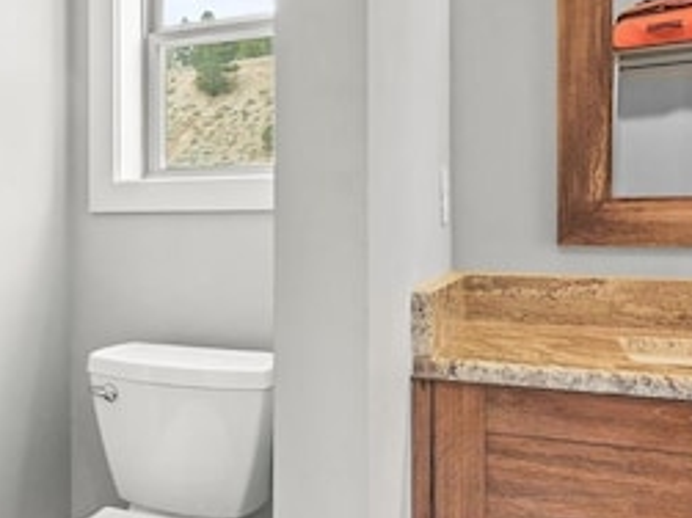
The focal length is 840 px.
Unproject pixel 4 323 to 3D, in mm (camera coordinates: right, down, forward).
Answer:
(-839, 162, 1953)

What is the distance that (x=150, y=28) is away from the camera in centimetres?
228

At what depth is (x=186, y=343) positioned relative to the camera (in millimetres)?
2128

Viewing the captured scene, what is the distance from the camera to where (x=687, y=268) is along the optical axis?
177cm

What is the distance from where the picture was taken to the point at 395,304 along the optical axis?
124cm

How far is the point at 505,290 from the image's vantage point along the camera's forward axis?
1.82m

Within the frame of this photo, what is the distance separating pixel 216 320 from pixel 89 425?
49 cm

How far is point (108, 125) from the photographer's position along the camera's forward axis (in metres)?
2.17

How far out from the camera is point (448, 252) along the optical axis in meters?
1.81

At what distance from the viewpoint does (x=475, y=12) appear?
1.82 m

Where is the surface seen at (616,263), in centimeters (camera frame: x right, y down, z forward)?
(50, 0, 180)

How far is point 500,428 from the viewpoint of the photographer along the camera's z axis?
1327 mm

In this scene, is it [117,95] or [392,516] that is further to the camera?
[117,95]

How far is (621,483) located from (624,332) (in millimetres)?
504

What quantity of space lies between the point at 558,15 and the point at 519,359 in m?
0.77

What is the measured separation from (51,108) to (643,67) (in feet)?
4.51

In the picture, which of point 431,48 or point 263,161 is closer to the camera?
point 431,48

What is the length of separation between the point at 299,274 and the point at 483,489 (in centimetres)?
48

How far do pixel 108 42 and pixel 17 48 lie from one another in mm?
271

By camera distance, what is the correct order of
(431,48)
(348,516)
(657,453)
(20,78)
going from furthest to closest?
(20,78) → (431,48) → (657,453) → (348,516)

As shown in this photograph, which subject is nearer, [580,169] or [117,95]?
[580,169]

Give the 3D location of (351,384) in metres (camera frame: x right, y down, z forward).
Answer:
(0.00, 0.15, 1.07)

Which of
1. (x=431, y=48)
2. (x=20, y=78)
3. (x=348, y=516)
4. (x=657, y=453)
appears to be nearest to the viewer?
(x=348, y=516)
